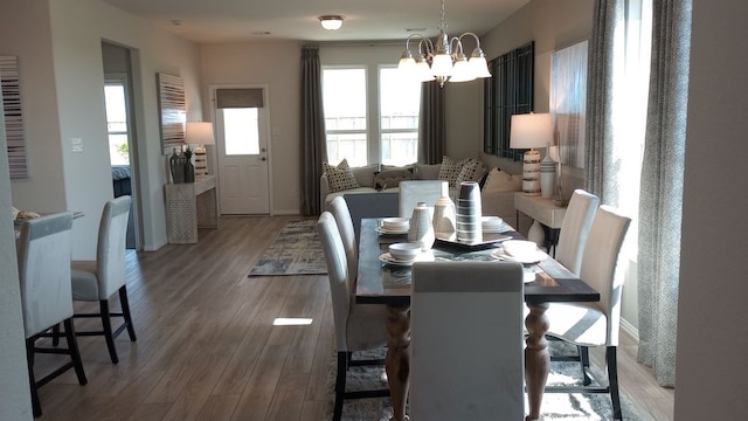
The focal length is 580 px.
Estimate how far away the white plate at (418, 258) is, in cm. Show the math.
Edges: (379, 259), (435, 257)
Real size ~ 26.1 cm
Size in the image = sqrt((435 - 379)**2 + (259 - 257)**2) = 56 px
Depth = focal length * real size / size in the image = 580 * 26.1 / 56 = 270.3 cm
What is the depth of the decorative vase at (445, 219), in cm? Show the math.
Edges: (445, 196), (445, 238)
Real size ~ 22.8 cm
Size in the image = 238 - 196 = 42 px
Depth = focal length * real size / size in the image = 580 * 22.8 / 42 = 314.9 cm
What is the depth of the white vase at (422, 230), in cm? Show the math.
Edges: (425, 203), (420, 245)
Real size ~ 21.5 cm
Size in the image = sqrt((425 - 420)**2 + (245 - 203)**2) = 42 px
Depth = focal length * real size / size in the image = 580 * 21.5 / 42 = 296.9 cm
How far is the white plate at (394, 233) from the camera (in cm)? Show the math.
Edges: (376, 230), (407, 234)
Real size ~ 19.0 cm
Size in the image = sqrt((407 - 376)**2 + (234 - 230)**2) = 31 px
Depth = focal length * real size / size in the image = 580 * 19.0 / 31 = 355.5 cm
